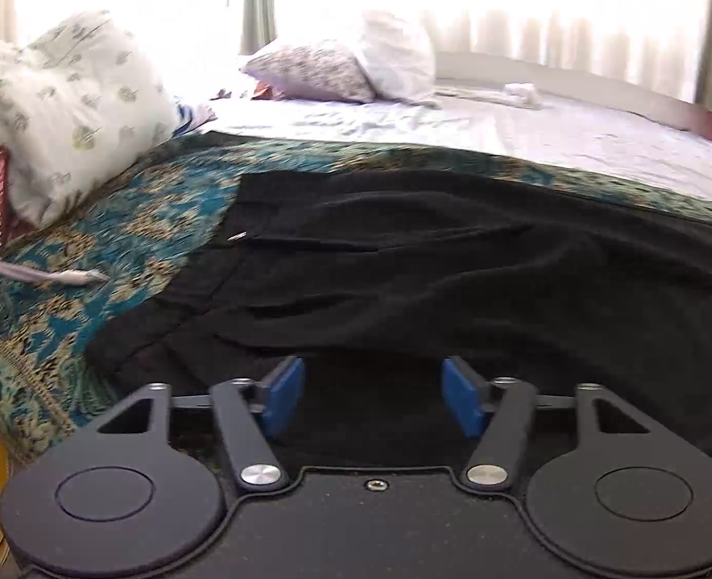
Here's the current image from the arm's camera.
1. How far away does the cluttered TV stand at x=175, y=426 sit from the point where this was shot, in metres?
no cluttered TV stand visible
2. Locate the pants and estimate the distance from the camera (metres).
x=482, y=264, 0.294 metres
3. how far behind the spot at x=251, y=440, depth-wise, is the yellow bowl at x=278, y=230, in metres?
can't see any yellow bowl
